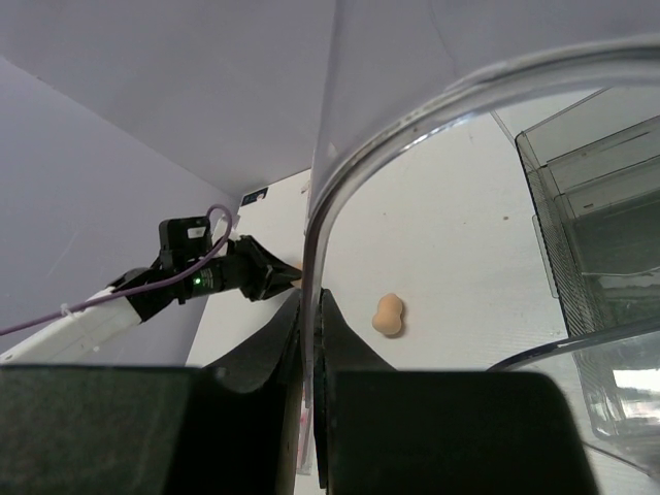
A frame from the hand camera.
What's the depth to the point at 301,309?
approx. 12.1 centimeters

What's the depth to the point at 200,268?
approx. 59.0 centimeters

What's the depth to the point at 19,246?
approx. 75.7 centimeters

